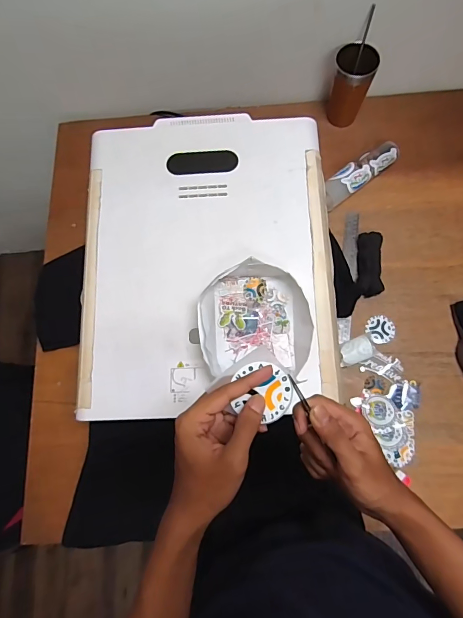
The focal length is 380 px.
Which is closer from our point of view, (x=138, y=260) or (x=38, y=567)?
(x=138, y=260)

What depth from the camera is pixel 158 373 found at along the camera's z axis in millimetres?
574

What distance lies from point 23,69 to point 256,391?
2.101 m

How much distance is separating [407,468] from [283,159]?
586 mm

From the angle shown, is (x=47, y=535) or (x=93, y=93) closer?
(x=47, y=535)

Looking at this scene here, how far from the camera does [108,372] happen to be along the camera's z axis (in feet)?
1.914

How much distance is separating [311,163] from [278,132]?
8.0cm

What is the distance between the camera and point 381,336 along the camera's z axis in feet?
2.412

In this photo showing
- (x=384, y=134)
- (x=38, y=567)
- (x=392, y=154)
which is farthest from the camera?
(x=38, y=567)

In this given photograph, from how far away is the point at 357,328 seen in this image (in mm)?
753

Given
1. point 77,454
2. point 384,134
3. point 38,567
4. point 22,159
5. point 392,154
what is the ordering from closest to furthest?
point 77,454 → point 392,154 → point 384,134 → point 38,567 → point 22,159

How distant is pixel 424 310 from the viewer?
28.93 inches

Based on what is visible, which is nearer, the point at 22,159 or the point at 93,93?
the point at 93,93

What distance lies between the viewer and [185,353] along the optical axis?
578mm

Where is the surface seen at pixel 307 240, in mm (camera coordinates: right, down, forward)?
(123, -110, 606)

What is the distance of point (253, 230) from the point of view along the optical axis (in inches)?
24.19

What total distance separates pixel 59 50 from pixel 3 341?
121.5cm

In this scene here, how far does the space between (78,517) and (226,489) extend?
489mm

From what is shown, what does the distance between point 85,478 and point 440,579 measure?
57.3 centimetres

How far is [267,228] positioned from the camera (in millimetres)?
615

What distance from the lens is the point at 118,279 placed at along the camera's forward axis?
611 millimetres

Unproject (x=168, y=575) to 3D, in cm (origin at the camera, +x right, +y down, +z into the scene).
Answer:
(-5.5, 23.0, 32.5)

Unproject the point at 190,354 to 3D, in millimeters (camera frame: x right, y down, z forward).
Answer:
(-64, 69, 577)
